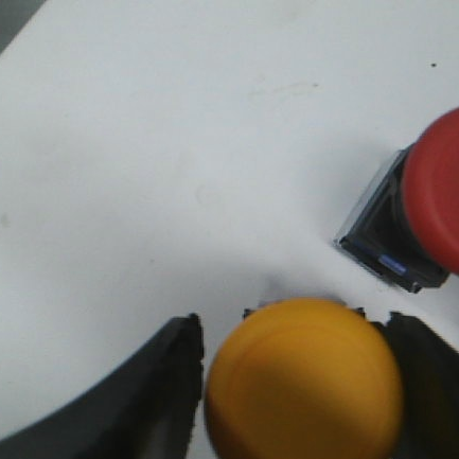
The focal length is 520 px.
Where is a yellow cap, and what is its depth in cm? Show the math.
Location: (305, 391)
Endpoints: (206, 406), (402, 390)
Size in pixels = sqrt((402 - 206)**2 + (406 - 390)**2) = 197 px
Real size ~ 3.9 cm
Distance = focal length * real size / size in pixels = 520 * 3.9 / 197 = 10.3 cm
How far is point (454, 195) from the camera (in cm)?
10.7
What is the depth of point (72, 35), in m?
0.179
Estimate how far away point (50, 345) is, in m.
0.167
